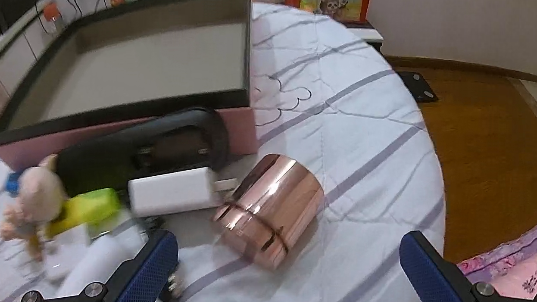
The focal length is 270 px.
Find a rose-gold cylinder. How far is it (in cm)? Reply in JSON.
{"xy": [273, 210], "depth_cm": 13.1}
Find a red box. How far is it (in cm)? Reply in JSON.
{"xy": [330, 1], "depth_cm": 89.4}
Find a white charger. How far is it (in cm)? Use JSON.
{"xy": [173, 194], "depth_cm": 14.1}
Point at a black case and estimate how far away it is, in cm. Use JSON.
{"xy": [149, 143], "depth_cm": 15.1}
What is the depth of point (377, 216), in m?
0.17
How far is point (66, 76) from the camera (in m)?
0.26
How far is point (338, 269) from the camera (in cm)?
14.7
